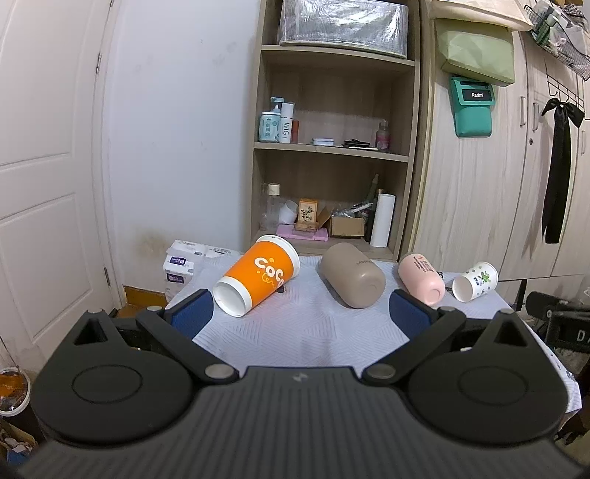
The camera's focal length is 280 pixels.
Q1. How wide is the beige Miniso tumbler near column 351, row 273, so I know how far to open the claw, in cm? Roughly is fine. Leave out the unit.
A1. 7

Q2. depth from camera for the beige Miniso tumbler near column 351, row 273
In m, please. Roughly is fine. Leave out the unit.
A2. 0.40

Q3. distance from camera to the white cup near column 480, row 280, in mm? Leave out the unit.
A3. 422

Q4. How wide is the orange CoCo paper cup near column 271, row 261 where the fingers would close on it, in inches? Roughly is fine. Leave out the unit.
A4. 3

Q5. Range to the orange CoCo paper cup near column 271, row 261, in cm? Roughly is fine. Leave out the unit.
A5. 41

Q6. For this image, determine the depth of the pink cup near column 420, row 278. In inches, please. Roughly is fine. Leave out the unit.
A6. 17

